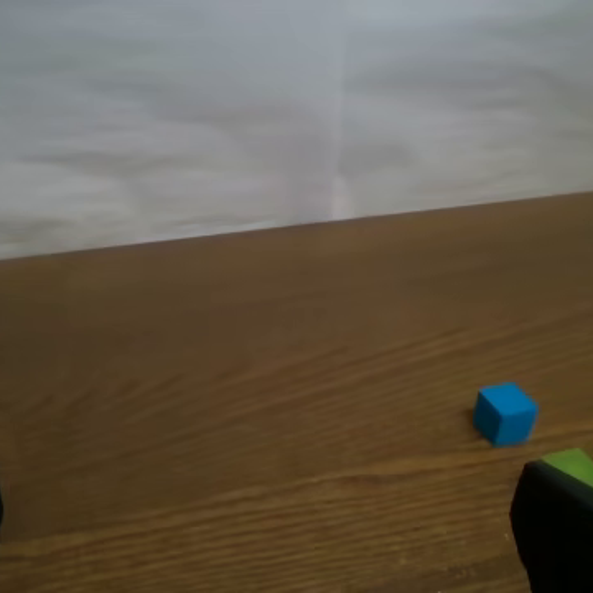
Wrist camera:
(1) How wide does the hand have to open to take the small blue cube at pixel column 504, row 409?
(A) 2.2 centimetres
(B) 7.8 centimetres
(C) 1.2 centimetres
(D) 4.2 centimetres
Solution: D
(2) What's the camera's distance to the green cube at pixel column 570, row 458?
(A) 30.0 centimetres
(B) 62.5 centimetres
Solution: A
